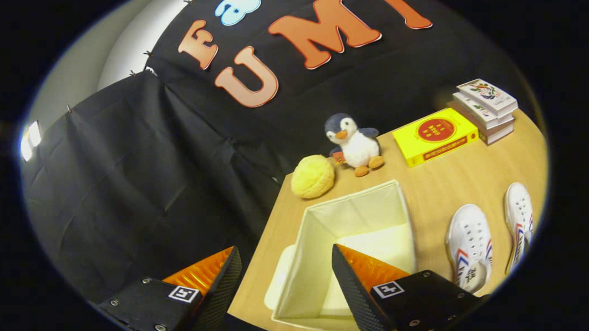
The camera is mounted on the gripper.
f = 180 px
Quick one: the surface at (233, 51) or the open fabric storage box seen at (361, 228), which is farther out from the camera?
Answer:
surface at (233, 51)
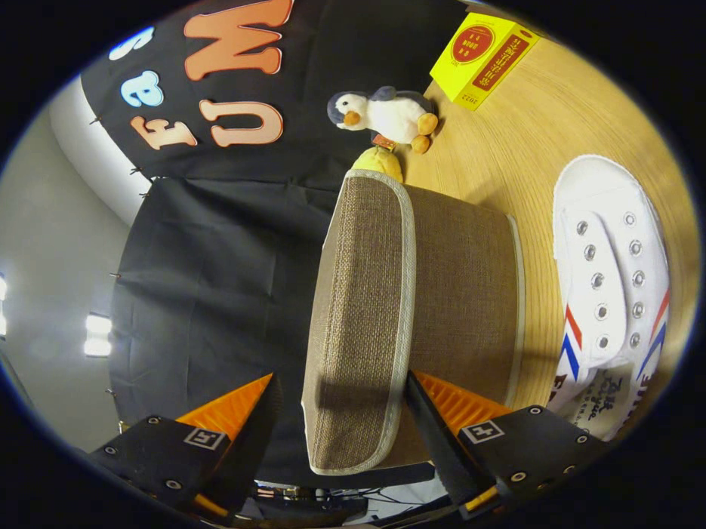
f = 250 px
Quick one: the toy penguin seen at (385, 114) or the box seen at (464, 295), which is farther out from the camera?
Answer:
toy penguin
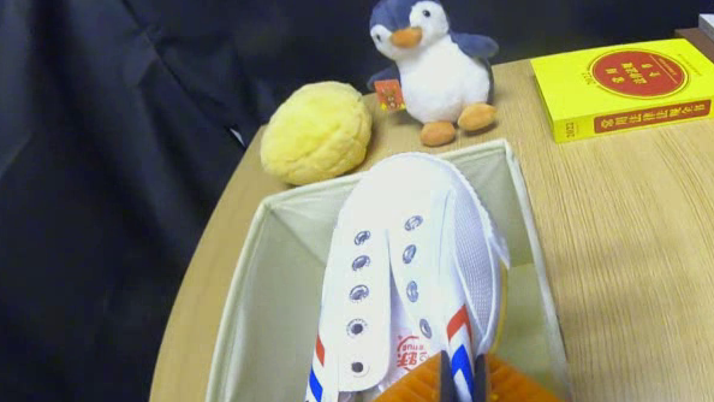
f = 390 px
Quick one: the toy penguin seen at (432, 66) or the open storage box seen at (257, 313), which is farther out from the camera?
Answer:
toy penguin
